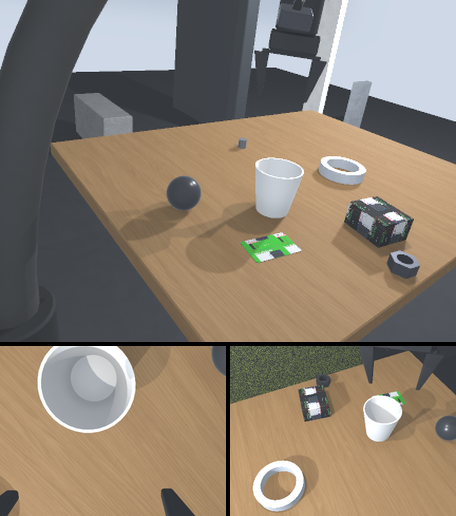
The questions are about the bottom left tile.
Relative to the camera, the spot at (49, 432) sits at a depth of 34 cm.
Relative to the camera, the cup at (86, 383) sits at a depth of 32 cm.
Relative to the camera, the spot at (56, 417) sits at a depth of 24 cm.
